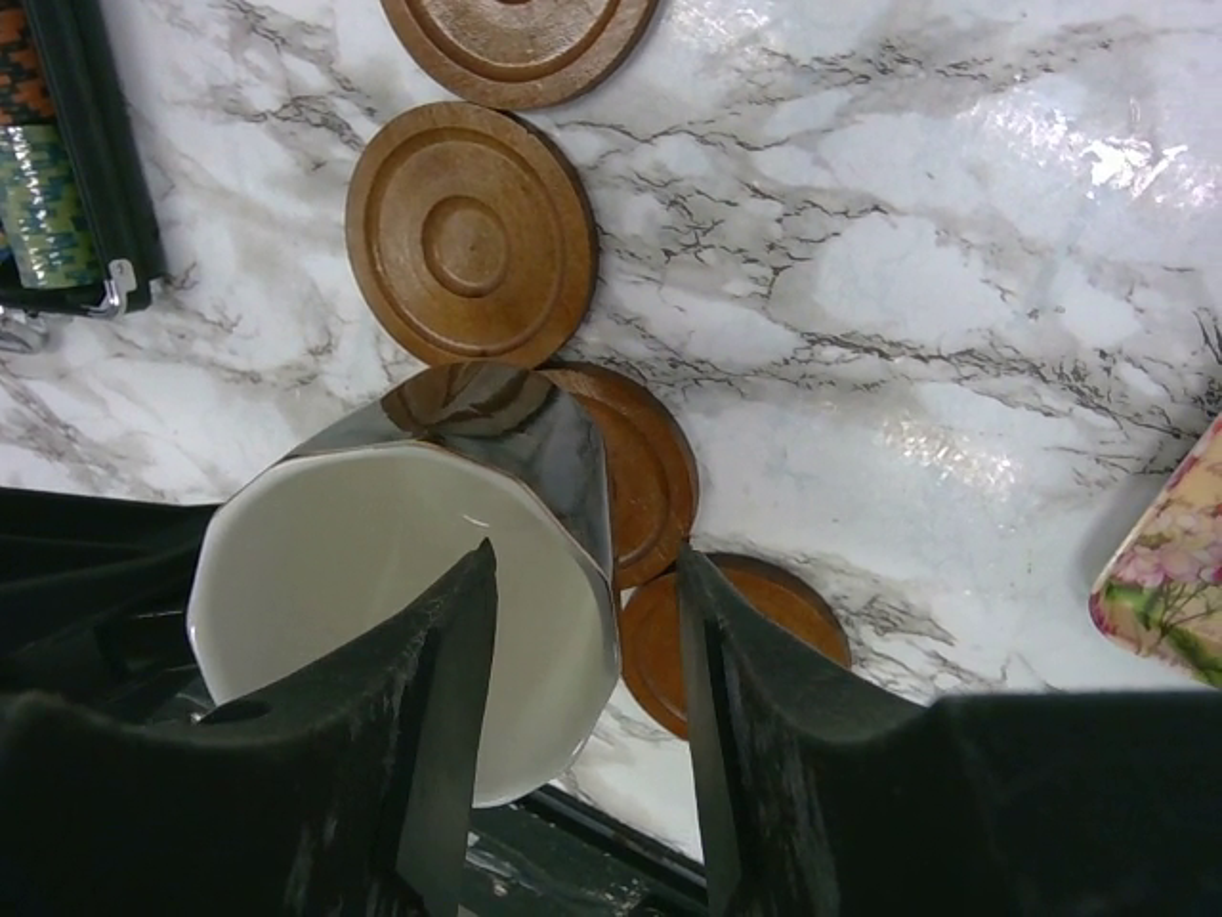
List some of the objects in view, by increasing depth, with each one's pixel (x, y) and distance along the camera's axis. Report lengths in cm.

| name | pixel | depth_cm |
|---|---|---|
| round wooden coaster | [495, 54] | 26.7 |
| floral box | [1159, 595] | 28.0 |
| round wooden coaster | [470, 235] | 30.5 |
| round wooden coaster | [652, 469] | 31.7 |

